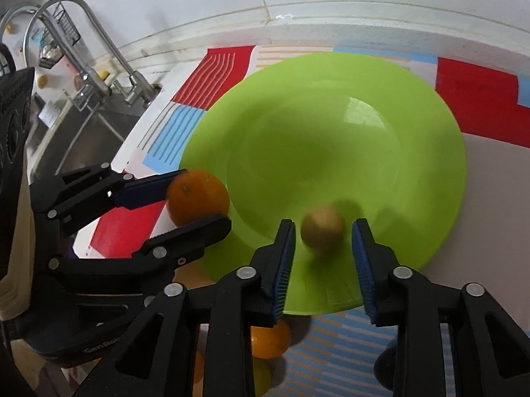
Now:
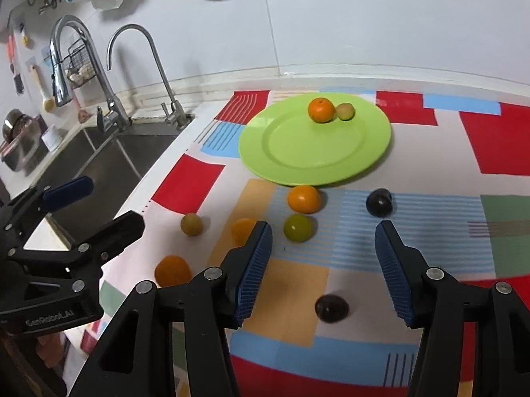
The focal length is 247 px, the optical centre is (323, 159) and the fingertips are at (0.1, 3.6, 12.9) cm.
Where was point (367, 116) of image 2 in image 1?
[420, 111]
